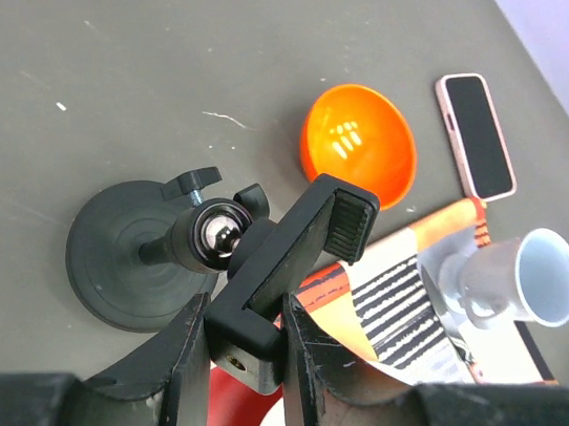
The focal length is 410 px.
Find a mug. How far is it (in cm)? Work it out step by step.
Pixel: (498, 282)
Edge pixels: (506, 242), (507, 321)
Span in pixels = sqrt((507 - 506)^2 + (321 - 242)^2) = 79 px
Real span: about 7.2 cm
Depth = focal length * real span / span in pixels = 410 * 7.2 / 79 = 37.4 cm
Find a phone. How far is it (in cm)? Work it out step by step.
Pixel: (463, 94)
Edge pixels: (458, 75), (494, 200)
Span in pixels = sqrt((494 - 458)^2 + (200 - 75)^2) = 130 px
Real span: about 15.3 cm
Depth = focal length * real span / span in pixels = 410 * 15.3 / 130 = 48.3 cm
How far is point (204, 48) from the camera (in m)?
0.371
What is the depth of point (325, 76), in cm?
41.8
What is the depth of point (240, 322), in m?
0.115
